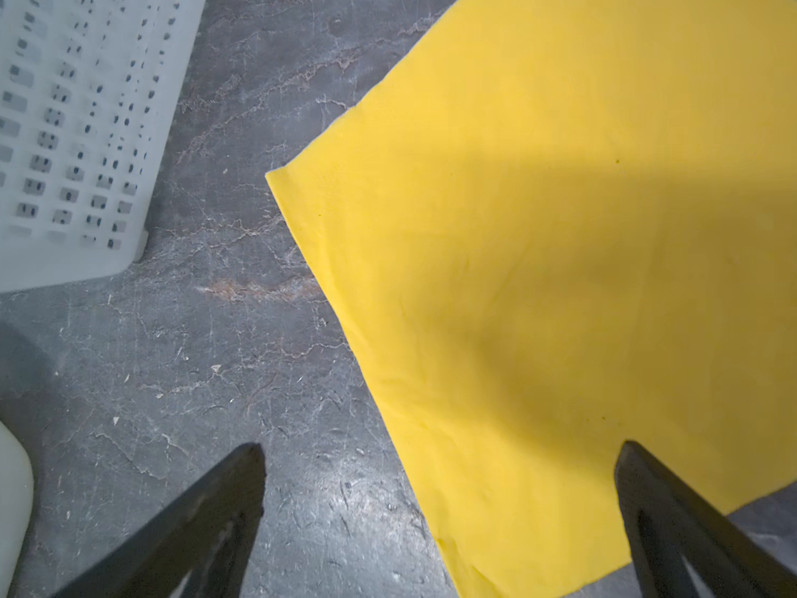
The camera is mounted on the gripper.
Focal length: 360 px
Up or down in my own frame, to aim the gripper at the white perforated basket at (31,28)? up
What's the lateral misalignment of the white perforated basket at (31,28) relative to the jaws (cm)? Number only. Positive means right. -18.3
